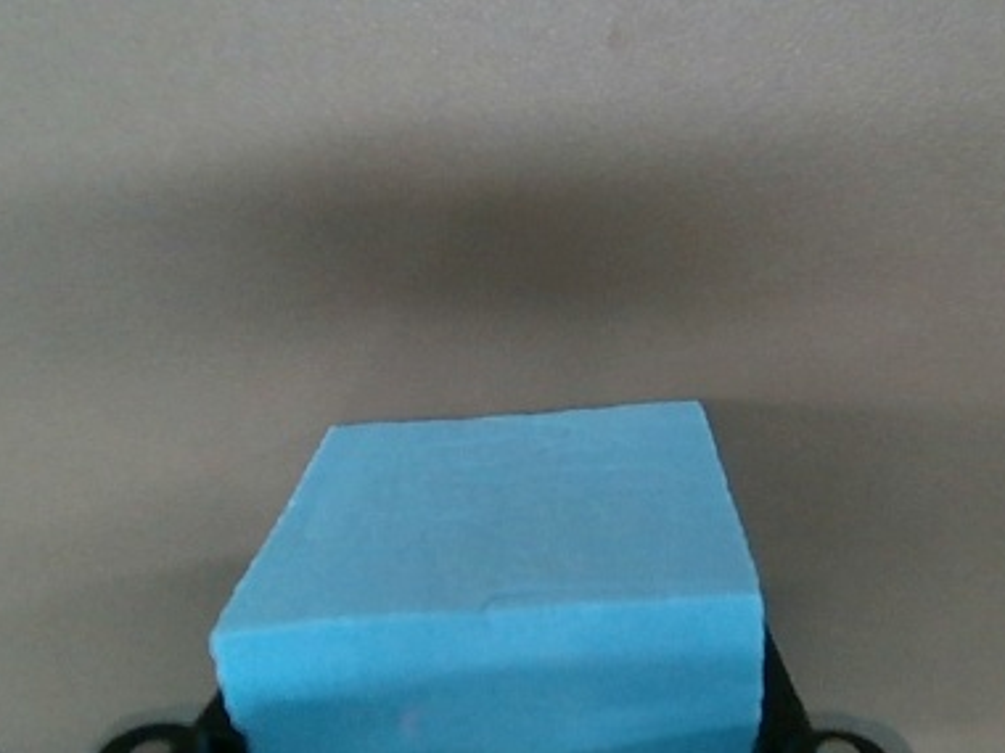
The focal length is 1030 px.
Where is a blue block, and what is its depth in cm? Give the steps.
Pixel: (487, 640)
Endpoints: (212, 643), (763, 643)
Span in pixels = 763 - 212 = 551 px
Actual span ~ 6.0 cm
Depth = focal length * actual span / span in pixels = 1030 * 6.0 / 551 = 11.2 cm
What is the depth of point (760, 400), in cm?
16.1
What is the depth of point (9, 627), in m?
0.169
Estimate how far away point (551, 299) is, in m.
0.156
